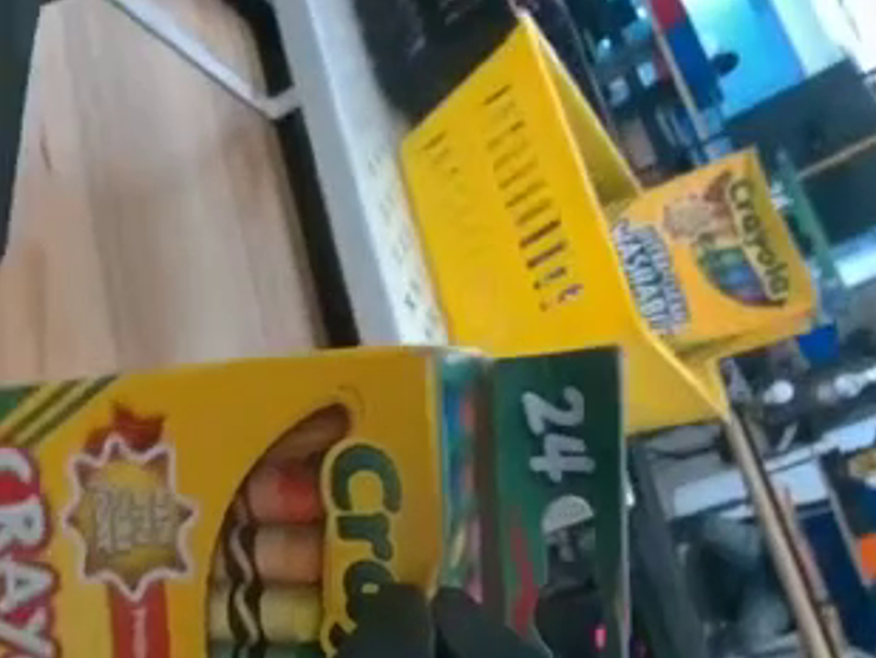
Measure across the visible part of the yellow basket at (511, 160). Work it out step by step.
True span ~ 5.6 cm
Opposite edges: (437, 291), (605, 224)
Span in pixels = sqrt((605 - 437)**2 + (291 - 224)**2) = 181 px
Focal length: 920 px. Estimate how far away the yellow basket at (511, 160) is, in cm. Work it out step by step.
Depth = focal length * true span / span in pixels = 920 * 5.6 / 181 = 28.5 cm
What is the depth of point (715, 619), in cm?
285.2
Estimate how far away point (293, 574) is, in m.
0.12
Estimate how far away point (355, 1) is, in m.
0.33
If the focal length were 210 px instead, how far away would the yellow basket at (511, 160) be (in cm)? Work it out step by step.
Depth = focal length * true span / span in pixels = 210 * 5.6 / 181 = 6.5 cm
